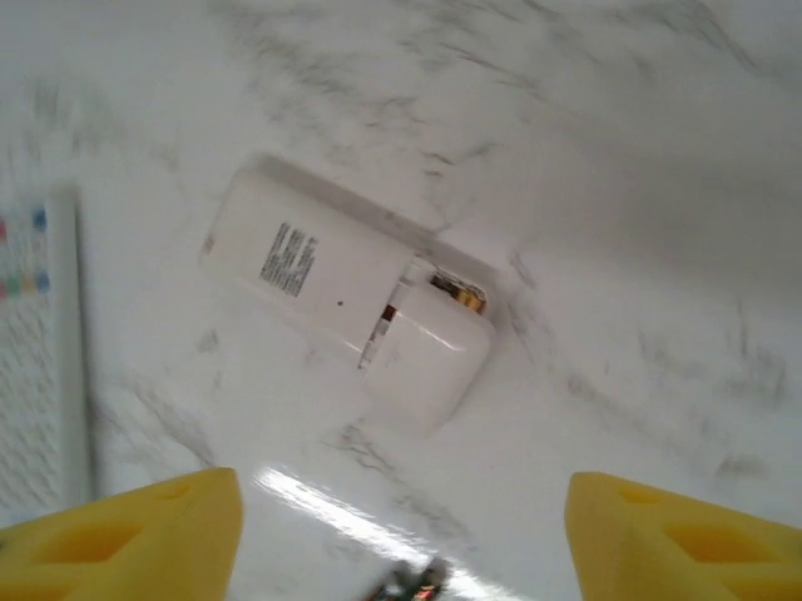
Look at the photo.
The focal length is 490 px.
Q1. Is the miss distance between the gripper's straight path and the cover @ x=426, y=357 at most 4 cm? (Y/N)
A1. Y

Q2. When the cover @ x=426, y=357 is moved to the loose battery @ x=412, y=584, is the motion up or down in the image?
A2. down

Q3. Which horizontal side of the robot's hand does the white remote @ x=328, y=278 occupy in the photo?
A3. left

Q4. what's the camera-frame offset from the loose battery @ x=412, y=584 to the white remote @ x=328, y=278 (left/right, up/down, forward/back)? Answer in centimetres. Round it.
A4. left: 3 cm, up: 13 cm and back: 0 cm

Q5. Would a 22 cm forward shift leave the gripper's fingertips beyond the cover @ x=426, y=357? (Y/N)
A5. Y

